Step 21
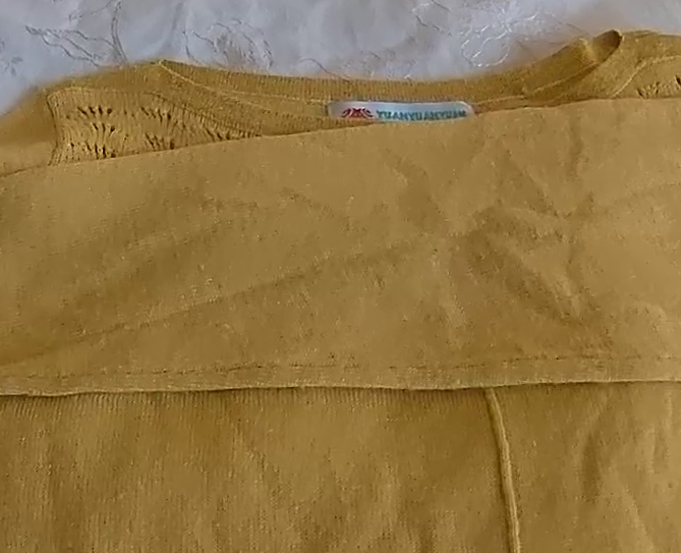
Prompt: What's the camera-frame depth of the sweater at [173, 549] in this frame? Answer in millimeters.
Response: 216

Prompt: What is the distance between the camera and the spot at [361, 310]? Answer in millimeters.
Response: 263

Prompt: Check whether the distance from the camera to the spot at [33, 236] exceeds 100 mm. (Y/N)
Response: Y

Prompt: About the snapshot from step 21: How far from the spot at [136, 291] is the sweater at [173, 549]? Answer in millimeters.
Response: 95

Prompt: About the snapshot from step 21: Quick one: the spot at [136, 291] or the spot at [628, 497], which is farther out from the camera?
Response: spot at [136, 291]

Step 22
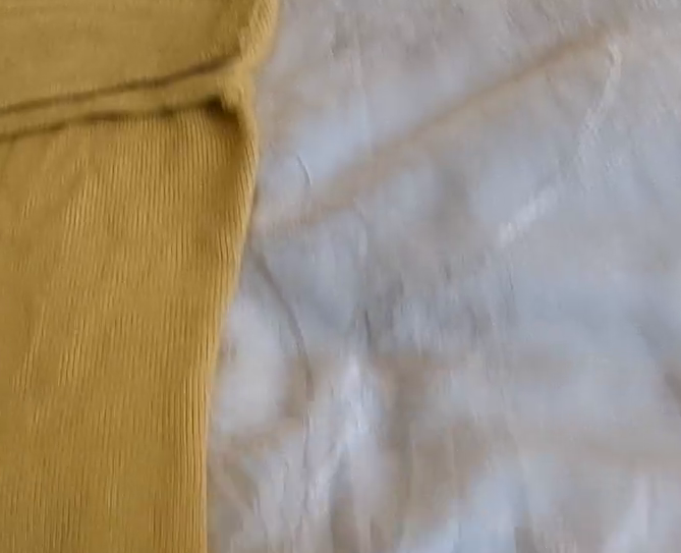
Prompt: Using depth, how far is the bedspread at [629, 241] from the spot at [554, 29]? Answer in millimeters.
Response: 102

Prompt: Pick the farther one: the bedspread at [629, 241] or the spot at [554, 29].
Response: spot at [554, 29]

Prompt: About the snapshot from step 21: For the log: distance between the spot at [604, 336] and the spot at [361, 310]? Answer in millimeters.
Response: 87

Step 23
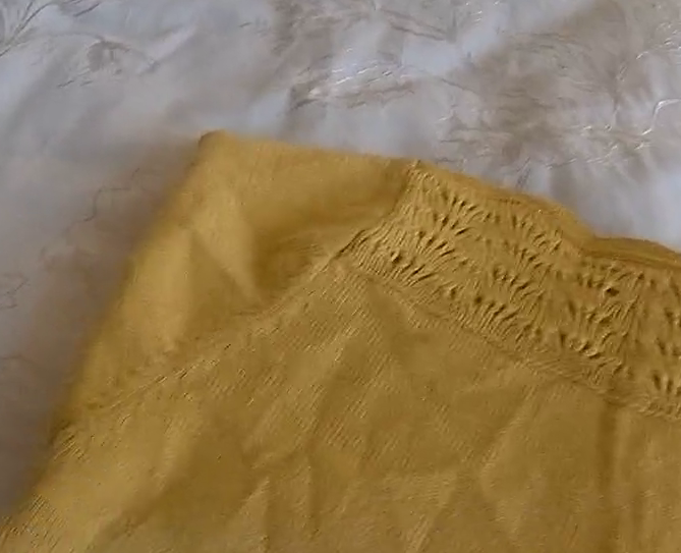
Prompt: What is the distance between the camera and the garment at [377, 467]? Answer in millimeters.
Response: 204

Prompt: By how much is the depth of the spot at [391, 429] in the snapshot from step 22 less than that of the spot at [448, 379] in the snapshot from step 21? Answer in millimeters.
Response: 54

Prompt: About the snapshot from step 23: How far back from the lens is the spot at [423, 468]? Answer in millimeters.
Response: 203

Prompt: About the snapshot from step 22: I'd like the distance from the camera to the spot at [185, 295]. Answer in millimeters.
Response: 222

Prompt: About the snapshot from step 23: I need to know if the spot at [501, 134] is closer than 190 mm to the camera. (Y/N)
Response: N

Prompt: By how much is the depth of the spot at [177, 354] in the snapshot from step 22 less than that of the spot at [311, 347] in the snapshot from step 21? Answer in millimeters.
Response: 45

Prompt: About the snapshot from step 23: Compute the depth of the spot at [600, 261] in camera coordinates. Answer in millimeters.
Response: 253

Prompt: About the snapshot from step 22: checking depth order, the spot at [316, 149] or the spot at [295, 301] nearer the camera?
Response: spot at [295, 301]

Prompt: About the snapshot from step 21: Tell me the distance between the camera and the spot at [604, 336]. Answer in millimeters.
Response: 258

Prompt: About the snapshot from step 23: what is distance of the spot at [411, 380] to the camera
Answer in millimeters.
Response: 220

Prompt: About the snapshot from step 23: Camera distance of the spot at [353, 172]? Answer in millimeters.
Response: 282

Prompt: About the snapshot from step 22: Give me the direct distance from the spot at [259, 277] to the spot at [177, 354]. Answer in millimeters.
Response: 38

